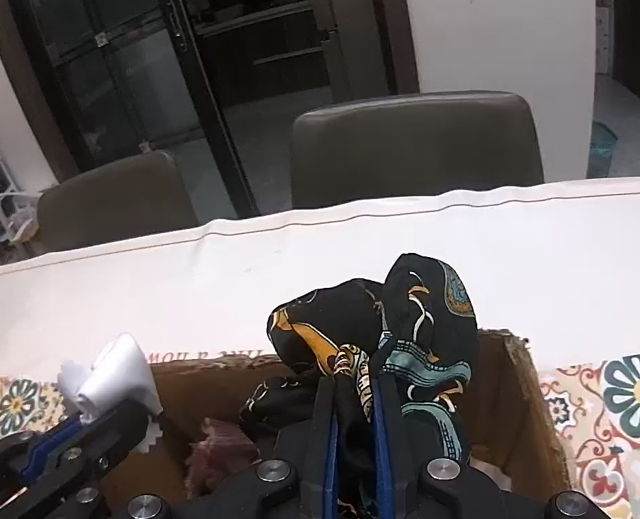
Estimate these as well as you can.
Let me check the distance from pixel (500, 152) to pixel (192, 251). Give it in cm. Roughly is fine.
48 centimeters

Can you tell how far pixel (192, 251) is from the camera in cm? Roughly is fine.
61 centimeters

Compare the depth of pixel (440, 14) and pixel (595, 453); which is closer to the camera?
pixel (595, 453)

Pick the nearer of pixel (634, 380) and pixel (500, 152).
pixel (634, 380)

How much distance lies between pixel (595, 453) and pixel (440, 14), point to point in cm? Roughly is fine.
122 centimeters

